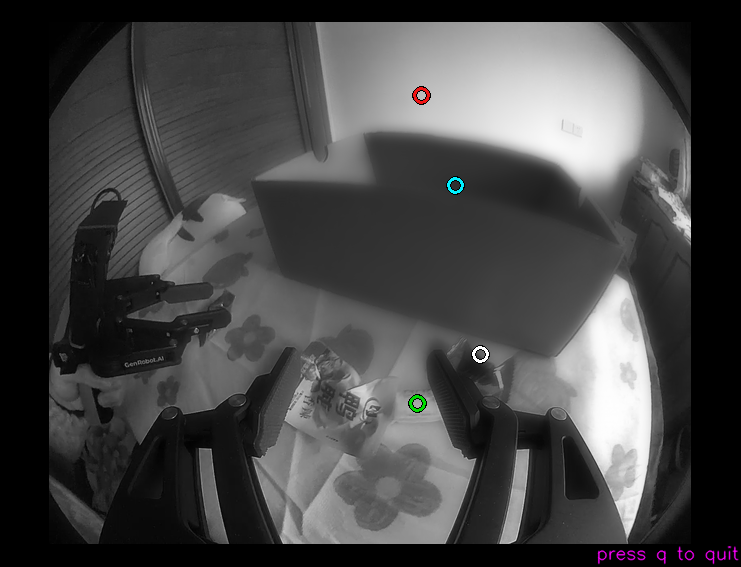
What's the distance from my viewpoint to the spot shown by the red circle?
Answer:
1.374 m, roughly.
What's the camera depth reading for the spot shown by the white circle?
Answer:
0.187 m or so.
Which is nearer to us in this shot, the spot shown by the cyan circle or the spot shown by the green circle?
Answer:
The spot shown by the green circle sits closer.
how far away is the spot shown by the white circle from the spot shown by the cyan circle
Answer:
It's about 0.257 m.
